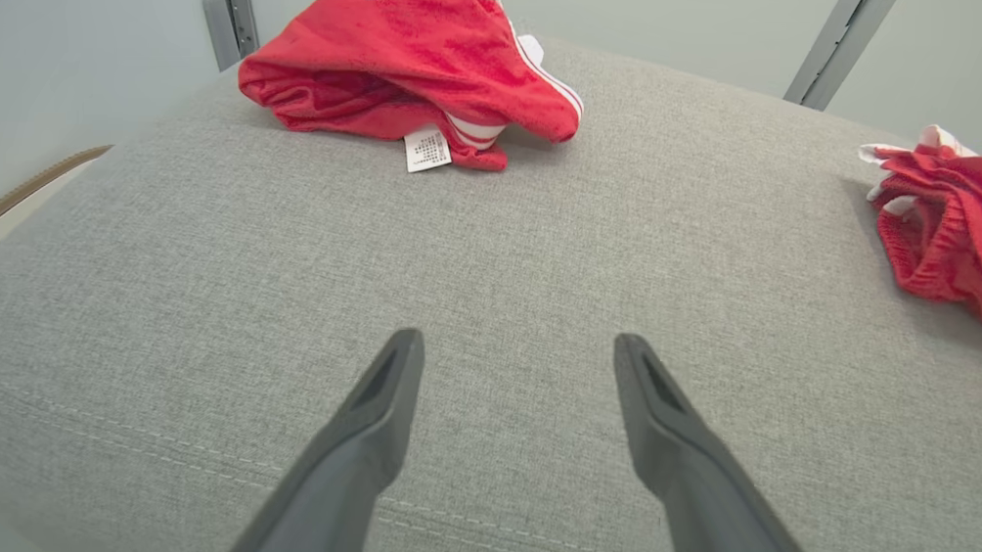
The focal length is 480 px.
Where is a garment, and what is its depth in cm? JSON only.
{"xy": [401, 57], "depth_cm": 25.0}
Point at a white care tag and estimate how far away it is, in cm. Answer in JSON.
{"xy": [423, 143], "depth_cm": 28.2}
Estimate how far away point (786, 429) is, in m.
0.215
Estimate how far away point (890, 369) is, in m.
0.239
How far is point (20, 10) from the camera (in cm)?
44.9
